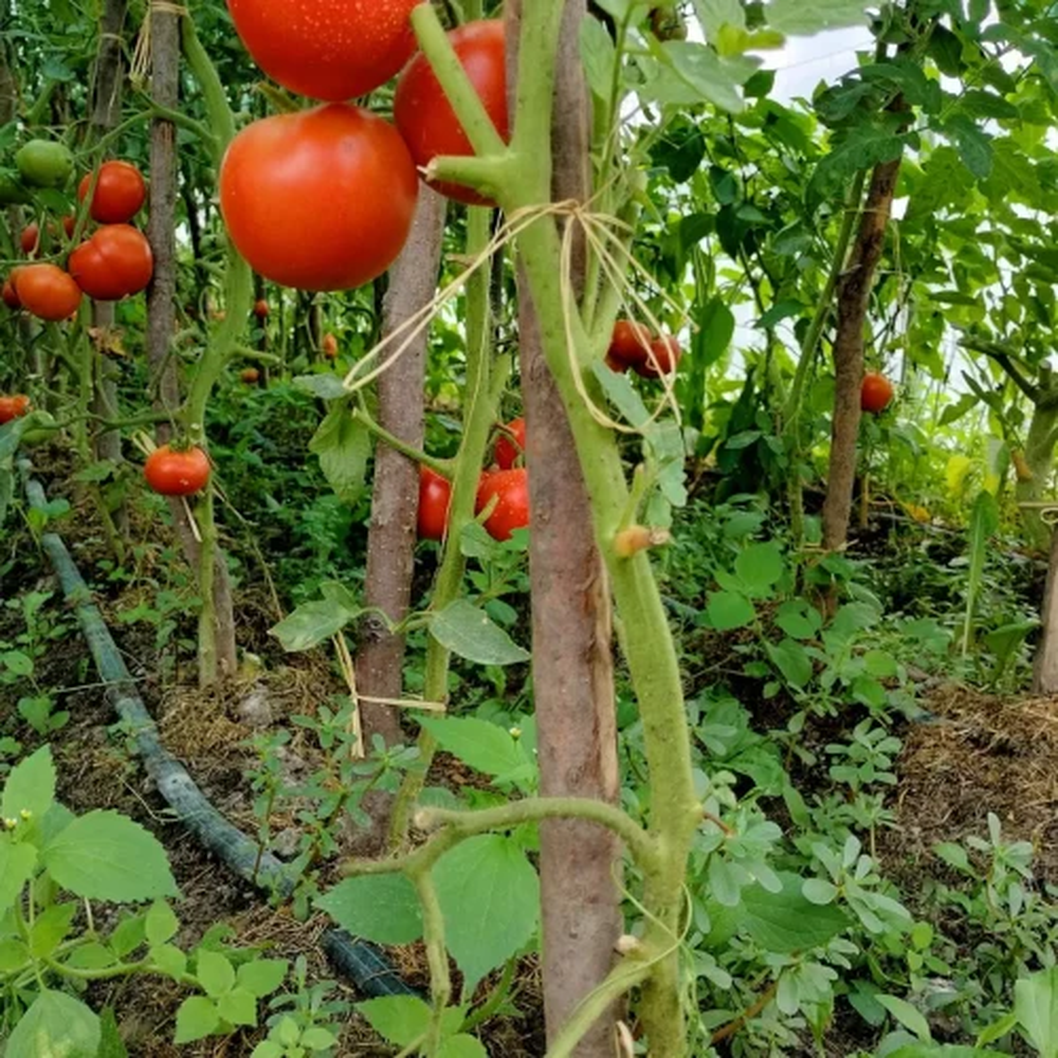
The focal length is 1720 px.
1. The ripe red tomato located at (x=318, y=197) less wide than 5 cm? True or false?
false
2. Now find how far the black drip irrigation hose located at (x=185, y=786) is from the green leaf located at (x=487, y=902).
53.1 cm
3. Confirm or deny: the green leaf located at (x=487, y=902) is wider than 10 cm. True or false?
false
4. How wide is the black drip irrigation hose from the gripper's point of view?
2.5 cm
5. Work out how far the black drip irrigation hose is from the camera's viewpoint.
128.4 cm
